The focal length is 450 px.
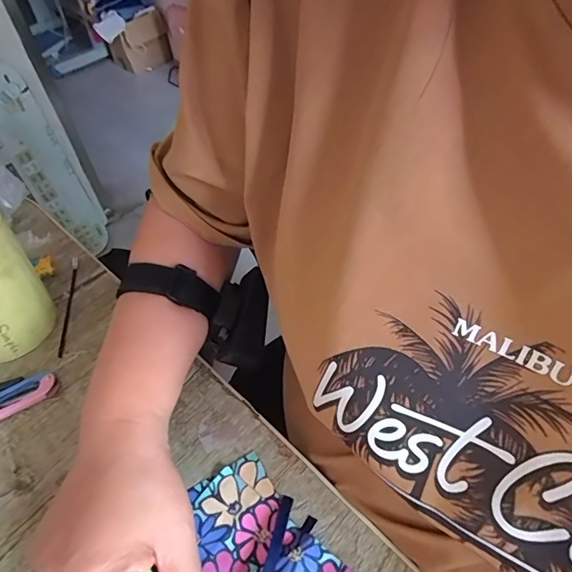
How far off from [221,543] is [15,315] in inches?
8.80

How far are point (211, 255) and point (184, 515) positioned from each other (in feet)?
0.528

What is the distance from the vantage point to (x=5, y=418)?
32.5cm

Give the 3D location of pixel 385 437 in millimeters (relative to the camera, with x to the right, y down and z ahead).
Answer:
(43, 65, 194)

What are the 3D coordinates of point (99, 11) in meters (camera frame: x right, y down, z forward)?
(-0.968, -1.429, 2.335)

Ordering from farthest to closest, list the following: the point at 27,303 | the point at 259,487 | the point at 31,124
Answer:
the point at 31,124 > the point at 27,303 > the point at 259,487

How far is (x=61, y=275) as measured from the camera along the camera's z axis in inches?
16.73

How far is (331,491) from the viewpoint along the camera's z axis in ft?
0.922

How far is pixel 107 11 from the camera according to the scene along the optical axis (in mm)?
2333

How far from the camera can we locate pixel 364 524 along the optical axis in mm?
267

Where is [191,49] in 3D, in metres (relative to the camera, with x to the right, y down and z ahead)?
(-0.050, -0.126, 0.238)

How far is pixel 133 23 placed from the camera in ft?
7.815

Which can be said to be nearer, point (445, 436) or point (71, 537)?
point (445, 436)

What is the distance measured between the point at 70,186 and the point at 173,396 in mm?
1294

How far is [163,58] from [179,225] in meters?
2.615

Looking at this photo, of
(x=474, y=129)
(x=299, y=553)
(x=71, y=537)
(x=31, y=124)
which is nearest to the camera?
(x=474, y=129)

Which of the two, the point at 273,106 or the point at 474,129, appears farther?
the point at 273,106

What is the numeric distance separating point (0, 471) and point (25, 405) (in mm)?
47

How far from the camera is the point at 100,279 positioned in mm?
416

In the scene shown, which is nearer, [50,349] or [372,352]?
[372,352]

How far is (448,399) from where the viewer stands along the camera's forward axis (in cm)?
18.2

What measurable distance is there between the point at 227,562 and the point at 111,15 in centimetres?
274.0

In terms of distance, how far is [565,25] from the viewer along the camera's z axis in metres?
0.133
